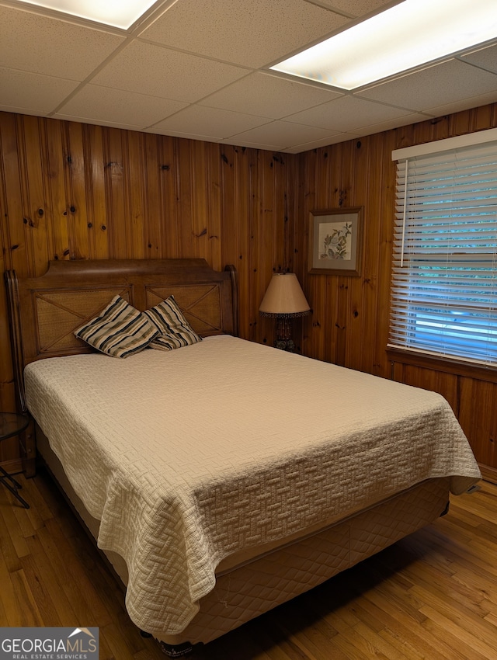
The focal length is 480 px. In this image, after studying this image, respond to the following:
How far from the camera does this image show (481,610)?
6.68ft

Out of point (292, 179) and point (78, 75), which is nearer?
point (78, 75)

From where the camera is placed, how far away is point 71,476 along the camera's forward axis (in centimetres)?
222

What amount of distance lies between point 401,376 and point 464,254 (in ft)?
3.45

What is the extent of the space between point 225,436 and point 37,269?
2.18 metres

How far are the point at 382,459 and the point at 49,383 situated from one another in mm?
1865

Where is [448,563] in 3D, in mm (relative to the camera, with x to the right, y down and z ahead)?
(982, 1146, 2350)

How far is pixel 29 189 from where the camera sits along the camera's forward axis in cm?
327

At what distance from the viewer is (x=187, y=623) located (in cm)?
154

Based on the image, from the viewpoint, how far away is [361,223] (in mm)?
3910

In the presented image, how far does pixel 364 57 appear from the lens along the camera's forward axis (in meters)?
2.33

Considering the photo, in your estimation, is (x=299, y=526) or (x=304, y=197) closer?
(x=299, y=526)

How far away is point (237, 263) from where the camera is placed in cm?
430

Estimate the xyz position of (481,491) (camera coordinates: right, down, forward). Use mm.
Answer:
(1492, 1035, 3059)

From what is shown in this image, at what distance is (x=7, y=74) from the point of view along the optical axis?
2.41m

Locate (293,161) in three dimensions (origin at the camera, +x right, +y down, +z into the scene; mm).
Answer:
(420, -1587, 4496)

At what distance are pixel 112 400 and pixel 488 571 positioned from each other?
2000 millimetres

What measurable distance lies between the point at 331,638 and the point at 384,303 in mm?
2508

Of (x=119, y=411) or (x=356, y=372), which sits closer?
(x=119, y=411)

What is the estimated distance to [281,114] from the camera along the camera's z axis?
315 cm

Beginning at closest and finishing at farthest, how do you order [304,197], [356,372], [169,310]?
[356,372], [169,310], [304,197]

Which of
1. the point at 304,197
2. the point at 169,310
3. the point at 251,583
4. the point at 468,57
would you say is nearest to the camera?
the point at 251,583

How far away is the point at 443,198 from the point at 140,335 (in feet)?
7.62
